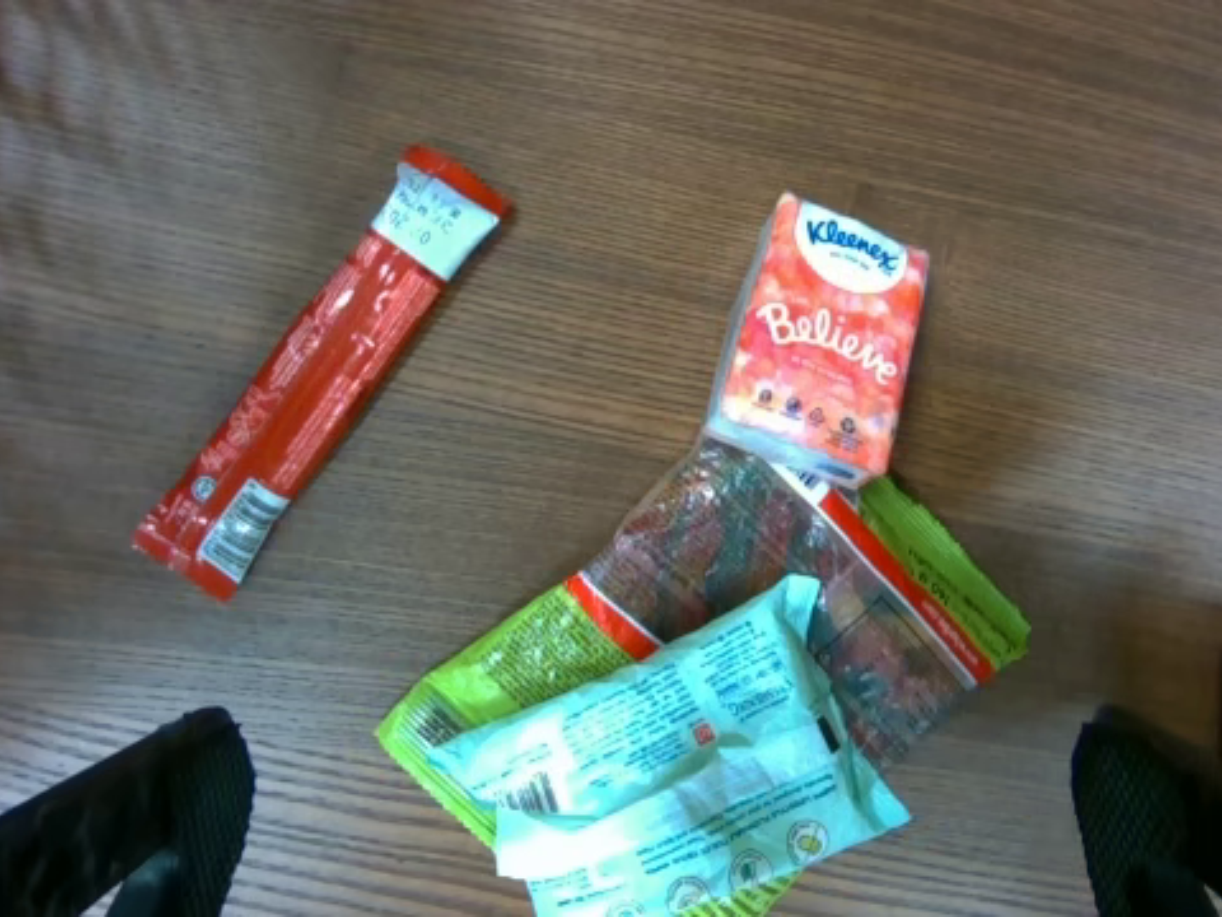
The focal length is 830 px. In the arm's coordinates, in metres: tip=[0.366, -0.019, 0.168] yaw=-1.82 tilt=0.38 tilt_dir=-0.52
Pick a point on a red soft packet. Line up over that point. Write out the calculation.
Red soft packet: at (202, 531)
Where the gripper would land: (604, 514)
Gap right in the picture ≈ -0.124 m
Gap up in the picture ≈ -0.004 m
Picture right, in the arm's axes = (cos(yaw), sin(yaw)) = (cos(-1.82), sin(-1.82)) = (-0.247, -0.969)
Picture up, in the arm's axes = (-sin(yaw), cos(yaw)) = (0.969, -0.247)
Move = gap right · picture right + gap up · picture up = -0.124 · (-0.247, -0.969) + (-0.004) · (0.969, -0.247) = (0.027, 0.121) m
Goal = tip + move = (0.366, -0.019) + (0.027, 0.121) = (0.393, 0.102) m
Distance to move = √(0.027² + 0.121²) = 0.124 m
Lined up to begin with (within 0.02 m)? 0.124 ≥ 0.02, so no
